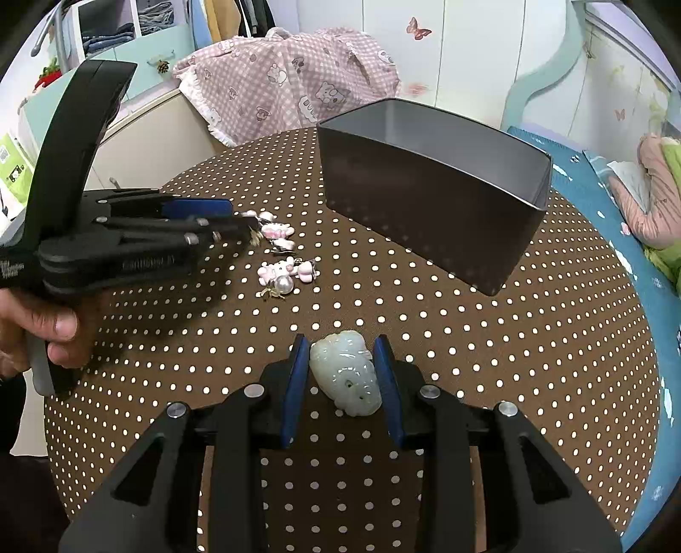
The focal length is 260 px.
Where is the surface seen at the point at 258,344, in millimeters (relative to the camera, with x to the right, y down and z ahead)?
(-43, 36, 134)

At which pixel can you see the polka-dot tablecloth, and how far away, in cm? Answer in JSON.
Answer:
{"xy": [510, 361], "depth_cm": 11.6}

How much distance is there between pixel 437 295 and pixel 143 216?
207 mm

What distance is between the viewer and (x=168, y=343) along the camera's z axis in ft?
0.441

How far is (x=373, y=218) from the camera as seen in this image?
171 mm

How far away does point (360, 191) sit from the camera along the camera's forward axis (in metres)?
0.161

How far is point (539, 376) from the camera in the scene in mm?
107

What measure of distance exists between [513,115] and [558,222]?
128.8 centimetres

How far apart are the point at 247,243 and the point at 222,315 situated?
5.9cm

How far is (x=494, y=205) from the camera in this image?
0.337ft

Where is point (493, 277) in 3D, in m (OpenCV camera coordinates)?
(0.087, 0.000, 0.130)

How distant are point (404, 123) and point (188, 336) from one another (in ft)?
0.754

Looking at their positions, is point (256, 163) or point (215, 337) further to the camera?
point (256, 163)

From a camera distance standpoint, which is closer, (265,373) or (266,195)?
(265,373)

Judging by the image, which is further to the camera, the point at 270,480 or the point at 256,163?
the point at 256,163

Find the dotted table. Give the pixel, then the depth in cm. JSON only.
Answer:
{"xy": [532, 339], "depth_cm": 12.1}

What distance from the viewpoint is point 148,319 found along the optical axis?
145 mm

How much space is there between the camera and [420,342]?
0.129 m

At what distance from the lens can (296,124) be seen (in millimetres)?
673
